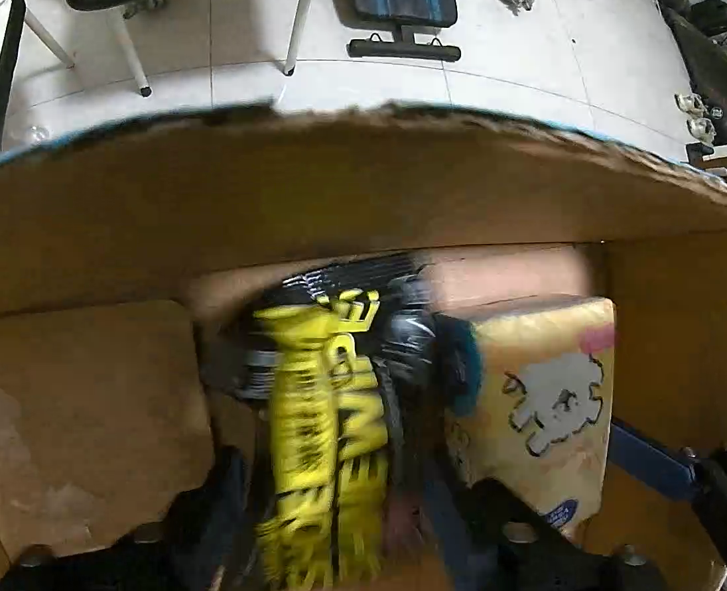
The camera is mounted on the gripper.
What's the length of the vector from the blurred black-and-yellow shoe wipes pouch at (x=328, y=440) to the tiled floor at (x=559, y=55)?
Approximately 1468 mm

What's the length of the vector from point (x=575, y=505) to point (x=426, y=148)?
Approximately 147 mm

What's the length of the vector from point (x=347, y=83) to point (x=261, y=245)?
Approximately 915 mm

